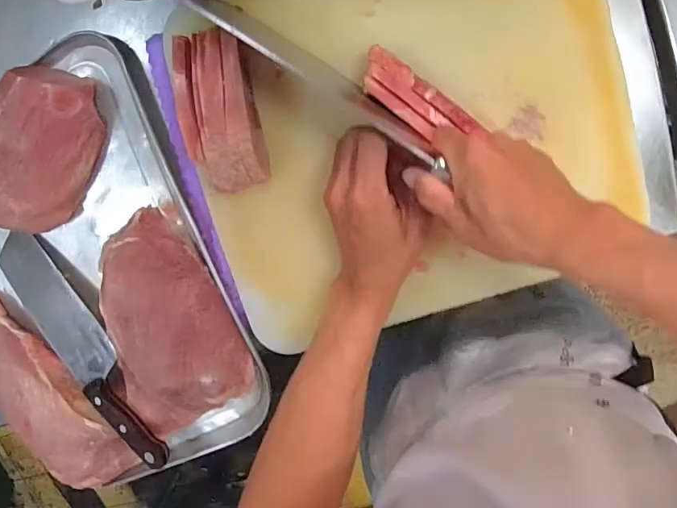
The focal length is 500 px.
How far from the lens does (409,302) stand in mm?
456

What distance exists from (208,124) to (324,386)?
222 mm

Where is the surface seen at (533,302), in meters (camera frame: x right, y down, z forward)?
(0.230, 0.056, 0.551)

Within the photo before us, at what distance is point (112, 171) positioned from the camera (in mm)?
471

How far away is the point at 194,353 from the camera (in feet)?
1.518

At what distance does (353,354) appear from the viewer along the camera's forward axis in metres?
0.381

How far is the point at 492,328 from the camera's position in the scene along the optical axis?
517 millimetres

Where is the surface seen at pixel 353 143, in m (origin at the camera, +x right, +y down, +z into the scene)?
(0.009, -0.081, 0.360)

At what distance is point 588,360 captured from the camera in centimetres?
44.9

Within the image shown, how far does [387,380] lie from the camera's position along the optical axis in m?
0.534

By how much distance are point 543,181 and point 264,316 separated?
0.276m

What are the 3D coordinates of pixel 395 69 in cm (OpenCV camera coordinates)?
(3.9, -14.4, 36.9)

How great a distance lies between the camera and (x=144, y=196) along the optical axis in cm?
47.5

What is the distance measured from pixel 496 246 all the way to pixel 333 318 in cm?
15.1

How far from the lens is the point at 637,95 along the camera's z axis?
16.16 inches
